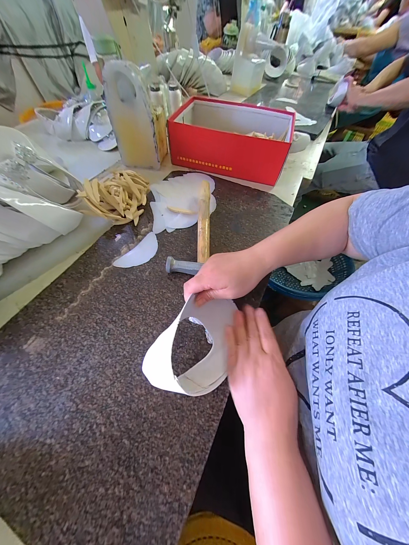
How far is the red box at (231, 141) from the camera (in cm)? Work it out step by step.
Endpoints: (167, 126), (290, 147)
True size ≈ 36.8 cm
Size in the image = √((290 - 167)² + (147 - 126)²) = 125 px
Focal length ≈ 180 px
Depth = focal length · true size / size in the image = 180 · 36.8 / 125 = 53.0 cm
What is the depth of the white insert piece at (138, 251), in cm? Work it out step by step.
Endpoints: (114, 266), (154, 233)
True size ≈ 10.3 cm
Size in the image = √((154 - 114)² + (266 - 233)²) = 52 px
Depth = focal length · true size / size in the image = 180 · 10.3 / 52 = 35.7 cm
